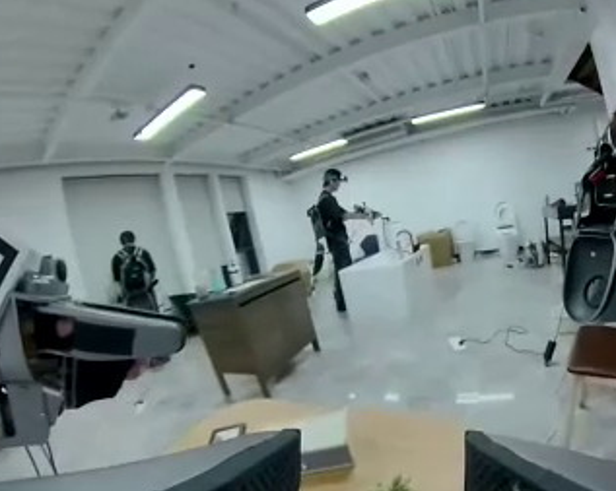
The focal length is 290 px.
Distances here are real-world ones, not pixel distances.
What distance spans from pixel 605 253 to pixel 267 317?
205.1 centimetres

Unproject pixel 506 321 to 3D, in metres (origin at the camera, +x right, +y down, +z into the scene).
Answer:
(1.608, 0.590, 1.986)

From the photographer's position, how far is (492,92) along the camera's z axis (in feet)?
12.255

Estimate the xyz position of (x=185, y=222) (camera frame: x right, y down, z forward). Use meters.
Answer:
(-2.104, -0.427, 5.098)

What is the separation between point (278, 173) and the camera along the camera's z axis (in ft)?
19.547

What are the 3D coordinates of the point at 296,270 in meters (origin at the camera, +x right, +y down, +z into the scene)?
(-0.099, 0.208, 2.467)

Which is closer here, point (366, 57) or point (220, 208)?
point (366, 57)

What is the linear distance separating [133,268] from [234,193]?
108.89 inches

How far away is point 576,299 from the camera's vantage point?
1031mm

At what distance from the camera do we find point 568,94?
345.6 centimetres

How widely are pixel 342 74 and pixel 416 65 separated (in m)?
0.948

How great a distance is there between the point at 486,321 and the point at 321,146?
168.68 inches

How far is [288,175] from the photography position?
5780 millimetres

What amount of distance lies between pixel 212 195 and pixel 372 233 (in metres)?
3.041

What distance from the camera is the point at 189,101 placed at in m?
2.910

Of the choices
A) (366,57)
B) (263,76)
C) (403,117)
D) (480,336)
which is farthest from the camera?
(403,117)

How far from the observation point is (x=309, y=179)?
5.758 metres

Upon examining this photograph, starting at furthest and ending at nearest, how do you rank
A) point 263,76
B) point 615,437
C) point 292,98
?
point 292,98, point 263,76, point 615,437

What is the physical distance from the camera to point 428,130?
4.898 meters

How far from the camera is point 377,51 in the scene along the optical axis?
2770 millimetres

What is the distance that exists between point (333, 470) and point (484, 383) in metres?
1.213

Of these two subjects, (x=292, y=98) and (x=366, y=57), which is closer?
(x=366, y=57)

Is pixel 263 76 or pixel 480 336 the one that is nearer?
pixel 480 336
